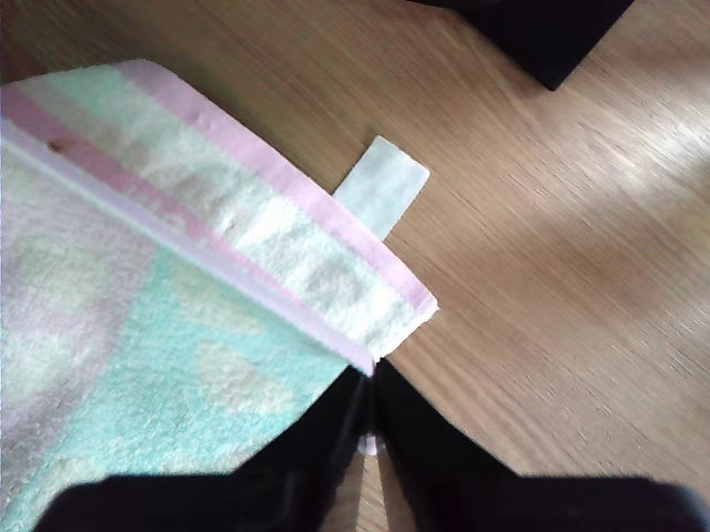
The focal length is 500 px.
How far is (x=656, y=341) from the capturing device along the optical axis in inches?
8.82

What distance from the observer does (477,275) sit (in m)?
0.219

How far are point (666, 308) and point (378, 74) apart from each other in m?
0.166

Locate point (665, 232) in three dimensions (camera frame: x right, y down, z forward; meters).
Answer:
(0.139, -0.017, 0.231)

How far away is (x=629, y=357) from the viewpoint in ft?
0.727

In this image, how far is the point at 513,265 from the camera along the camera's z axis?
221 mm

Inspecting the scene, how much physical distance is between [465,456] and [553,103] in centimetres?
19.8

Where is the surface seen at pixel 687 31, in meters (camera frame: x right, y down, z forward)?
(0.160, -0.117, 0.247)

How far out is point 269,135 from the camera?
0.217 m

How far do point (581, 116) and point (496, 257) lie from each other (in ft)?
0.261

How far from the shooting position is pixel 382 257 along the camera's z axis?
8.40 inches

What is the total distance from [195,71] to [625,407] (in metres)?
0.236

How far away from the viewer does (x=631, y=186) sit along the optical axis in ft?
0.763

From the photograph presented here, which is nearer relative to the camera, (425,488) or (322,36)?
(425,488)

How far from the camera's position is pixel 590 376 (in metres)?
0.218

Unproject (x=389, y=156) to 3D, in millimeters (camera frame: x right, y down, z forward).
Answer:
(12, -50, 222)

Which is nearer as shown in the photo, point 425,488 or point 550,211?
point 425,488

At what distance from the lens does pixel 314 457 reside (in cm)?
8.2

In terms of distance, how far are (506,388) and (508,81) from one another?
13.9 centimetres

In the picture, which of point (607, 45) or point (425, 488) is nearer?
point (425, 488)

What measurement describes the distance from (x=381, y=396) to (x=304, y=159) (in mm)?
136
